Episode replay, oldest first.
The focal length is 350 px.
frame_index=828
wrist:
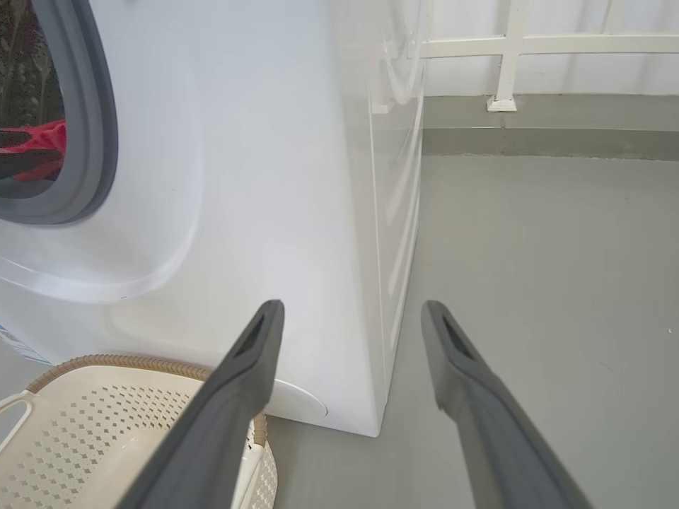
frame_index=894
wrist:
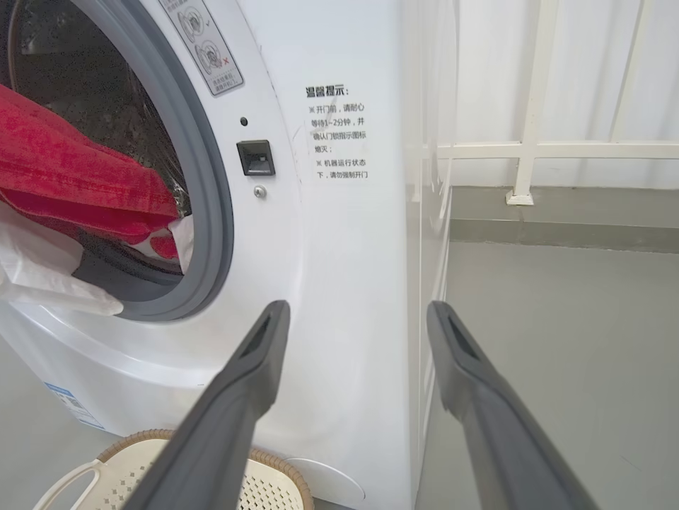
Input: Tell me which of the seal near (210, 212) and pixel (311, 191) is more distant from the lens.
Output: The seal near (210, 212)
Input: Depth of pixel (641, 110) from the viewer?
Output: Approximately 93.2 cm
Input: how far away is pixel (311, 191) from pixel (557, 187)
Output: Approximately 121.1 cm
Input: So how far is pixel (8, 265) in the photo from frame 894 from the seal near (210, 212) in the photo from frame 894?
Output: Approximately 16.8 cm
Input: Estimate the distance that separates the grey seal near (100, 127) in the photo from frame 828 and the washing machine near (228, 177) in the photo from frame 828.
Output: Approximately 9.6 cm
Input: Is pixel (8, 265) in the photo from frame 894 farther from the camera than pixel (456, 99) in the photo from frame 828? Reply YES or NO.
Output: NO
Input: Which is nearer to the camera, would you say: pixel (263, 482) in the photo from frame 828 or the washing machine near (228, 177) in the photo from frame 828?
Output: The washing machine near (228, 177) in the photo from frame 828
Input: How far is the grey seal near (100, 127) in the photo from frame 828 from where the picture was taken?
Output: Approximately 21.7 cm
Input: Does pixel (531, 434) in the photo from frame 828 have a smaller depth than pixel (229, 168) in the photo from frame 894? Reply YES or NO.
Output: YES
